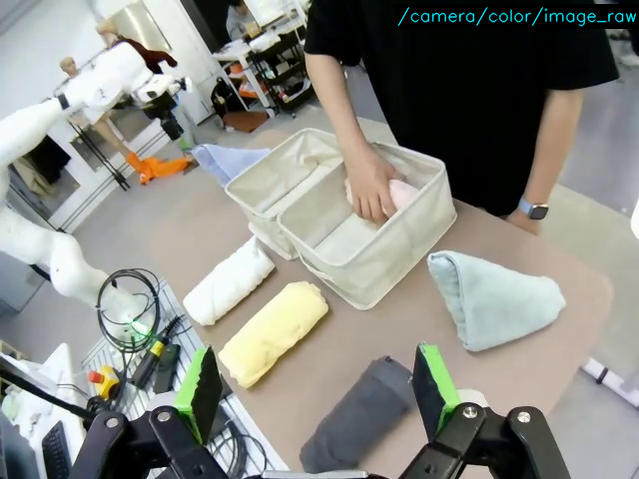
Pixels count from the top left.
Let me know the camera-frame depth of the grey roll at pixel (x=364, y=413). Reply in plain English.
It's about 46.5 cm away.

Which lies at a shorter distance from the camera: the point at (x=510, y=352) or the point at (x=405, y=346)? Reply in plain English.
The point at (x=510, y=352) is closer to the camera.

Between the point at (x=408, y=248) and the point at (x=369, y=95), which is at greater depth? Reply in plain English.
The point at (x=369, y=95) lies farther out.

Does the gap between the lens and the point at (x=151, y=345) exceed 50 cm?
Yep.

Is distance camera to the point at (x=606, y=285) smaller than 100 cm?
Yep.

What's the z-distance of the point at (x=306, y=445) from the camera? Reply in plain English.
Its depth is about 48.0 cm.

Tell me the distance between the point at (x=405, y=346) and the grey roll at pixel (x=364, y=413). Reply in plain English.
I get 15.6 cm.

